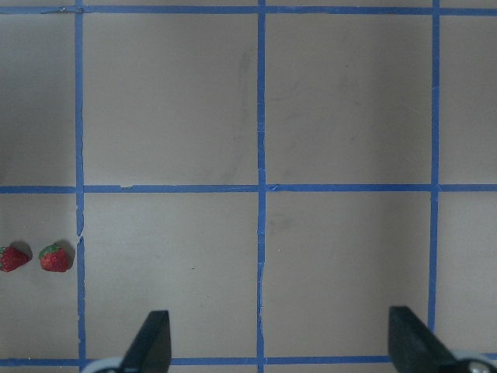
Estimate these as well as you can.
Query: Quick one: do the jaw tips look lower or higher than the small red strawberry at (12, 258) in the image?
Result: lower
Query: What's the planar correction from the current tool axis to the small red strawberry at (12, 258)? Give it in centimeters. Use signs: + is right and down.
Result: (-32.1, 6.4)
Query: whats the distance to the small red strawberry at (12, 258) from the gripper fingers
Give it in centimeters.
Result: 43.9
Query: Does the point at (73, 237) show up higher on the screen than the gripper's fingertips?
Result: yes
